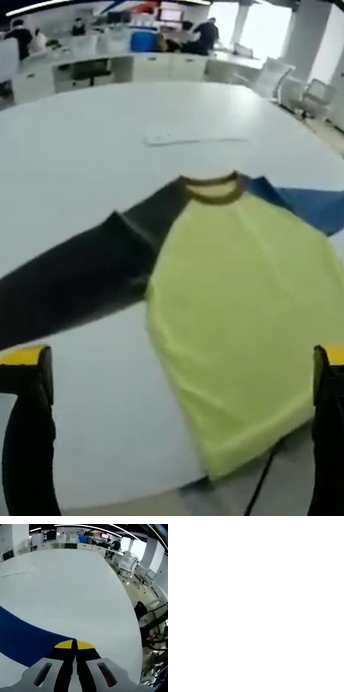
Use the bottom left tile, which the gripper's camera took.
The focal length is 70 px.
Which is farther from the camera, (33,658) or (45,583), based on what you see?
(45,583)

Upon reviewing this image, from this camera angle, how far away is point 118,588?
0.278 metres

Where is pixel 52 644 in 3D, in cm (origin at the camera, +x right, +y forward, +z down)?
(-5.6, 11.6, 6.9)

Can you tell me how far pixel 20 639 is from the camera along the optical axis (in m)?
0.102

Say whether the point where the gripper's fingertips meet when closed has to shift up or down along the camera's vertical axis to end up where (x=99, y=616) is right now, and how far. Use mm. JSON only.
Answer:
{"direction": "up", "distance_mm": 33}

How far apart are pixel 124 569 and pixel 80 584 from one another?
181.8 centimetres

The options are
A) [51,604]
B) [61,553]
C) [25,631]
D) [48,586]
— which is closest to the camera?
[25,631]

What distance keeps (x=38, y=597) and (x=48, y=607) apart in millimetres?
51

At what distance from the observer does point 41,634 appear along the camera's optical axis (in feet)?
0.410

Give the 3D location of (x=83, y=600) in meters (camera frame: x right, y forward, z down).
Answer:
(-0.002, 0.203, -0.020)

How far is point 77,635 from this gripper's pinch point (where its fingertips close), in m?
0.019

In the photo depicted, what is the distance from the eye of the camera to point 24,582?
0.210 meters

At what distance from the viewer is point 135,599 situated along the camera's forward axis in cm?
164.2

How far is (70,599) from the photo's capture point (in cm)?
19.8

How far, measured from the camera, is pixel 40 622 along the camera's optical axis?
0.474 ft

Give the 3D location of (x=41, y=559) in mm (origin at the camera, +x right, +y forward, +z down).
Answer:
(-284, 373, -347)

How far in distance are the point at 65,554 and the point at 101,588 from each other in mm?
452

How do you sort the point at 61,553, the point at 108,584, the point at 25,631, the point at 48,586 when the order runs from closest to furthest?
the point at 25,631 < the point at 48,586 < the point at 108,584 < the point at 61,553

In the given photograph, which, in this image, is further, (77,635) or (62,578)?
(62,578)

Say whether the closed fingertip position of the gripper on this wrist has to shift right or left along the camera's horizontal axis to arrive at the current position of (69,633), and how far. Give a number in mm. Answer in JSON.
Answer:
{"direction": "left", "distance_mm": 25}

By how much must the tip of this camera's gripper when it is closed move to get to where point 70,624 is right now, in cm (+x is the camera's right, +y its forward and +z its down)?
(-2.4, 2.9, -1.9)

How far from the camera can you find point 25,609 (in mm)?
152

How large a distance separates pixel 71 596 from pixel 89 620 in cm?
8.4

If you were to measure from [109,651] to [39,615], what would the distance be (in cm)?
18.2

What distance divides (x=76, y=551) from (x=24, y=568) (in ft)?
1.691

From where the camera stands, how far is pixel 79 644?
0.094 metres
